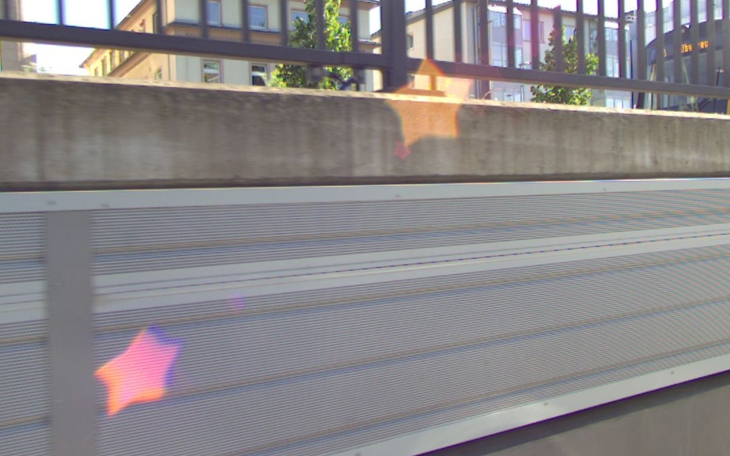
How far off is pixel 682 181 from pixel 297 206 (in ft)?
5.62

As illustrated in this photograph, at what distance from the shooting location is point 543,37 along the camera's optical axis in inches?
103

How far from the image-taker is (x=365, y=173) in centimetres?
201

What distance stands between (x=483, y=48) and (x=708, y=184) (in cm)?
118

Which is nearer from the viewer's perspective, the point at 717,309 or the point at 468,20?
the point at 468,20

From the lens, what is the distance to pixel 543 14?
2634 mm

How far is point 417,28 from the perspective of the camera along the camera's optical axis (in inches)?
91.4

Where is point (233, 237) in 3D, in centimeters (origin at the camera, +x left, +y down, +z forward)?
(33, 2, 172)

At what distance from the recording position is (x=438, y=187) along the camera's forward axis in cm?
210

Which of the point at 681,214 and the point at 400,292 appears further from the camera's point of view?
the point at 681,214

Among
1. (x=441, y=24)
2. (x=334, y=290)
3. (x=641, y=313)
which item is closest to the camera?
(x=334, y=290)

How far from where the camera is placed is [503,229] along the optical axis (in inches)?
89.0

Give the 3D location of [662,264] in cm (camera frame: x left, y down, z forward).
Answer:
(-113, 13, 274)

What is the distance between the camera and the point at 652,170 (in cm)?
278

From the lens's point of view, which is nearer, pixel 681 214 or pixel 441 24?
pixel 441 24

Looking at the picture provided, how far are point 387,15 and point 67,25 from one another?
0.99 m

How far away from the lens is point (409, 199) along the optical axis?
2.04 meters

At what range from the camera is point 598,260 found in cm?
250

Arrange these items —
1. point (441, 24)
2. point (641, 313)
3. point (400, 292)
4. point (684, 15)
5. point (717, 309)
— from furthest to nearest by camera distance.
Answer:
1. point (684, 15)
2. point (717, 309)
3. point (641, 313)
4. point (441, 24)
5. point (400, 292)

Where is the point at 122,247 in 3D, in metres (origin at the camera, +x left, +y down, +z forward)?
(0.55, 0.04, 1.53)

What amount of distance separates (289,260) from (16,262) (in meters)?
0.70

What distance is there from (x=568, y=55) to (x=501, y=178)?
0.74 m

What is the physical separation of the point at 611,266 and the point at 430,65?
97cm
